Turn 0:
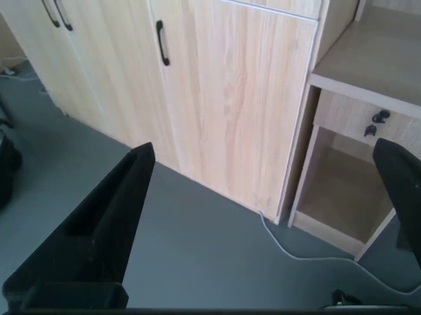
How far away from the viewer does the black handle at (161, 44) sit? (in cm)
78.5 cm
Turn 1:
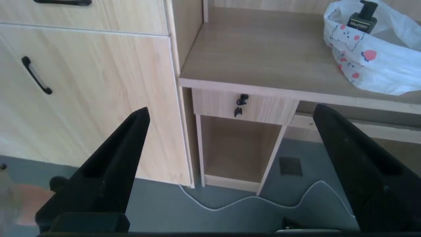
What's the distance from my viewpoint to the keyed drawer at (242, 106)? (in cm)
60.2 cm
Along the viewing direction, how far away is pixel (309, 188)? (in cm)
106.1 cm
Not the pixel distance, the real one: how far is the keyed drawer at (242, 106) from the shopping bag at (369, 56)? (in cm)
31.7 cm
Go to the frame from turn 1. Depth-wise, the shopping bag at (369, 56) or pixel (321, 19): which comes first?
the shopping bag at (369, 56)
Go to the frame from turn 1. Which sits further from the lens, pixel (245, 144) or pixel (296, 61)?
pixel (245, 144)
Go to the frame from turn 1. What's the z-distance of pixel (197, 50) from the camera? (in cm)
63.4 cm
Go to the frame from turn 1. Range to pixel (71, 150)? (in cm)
91.6 cm
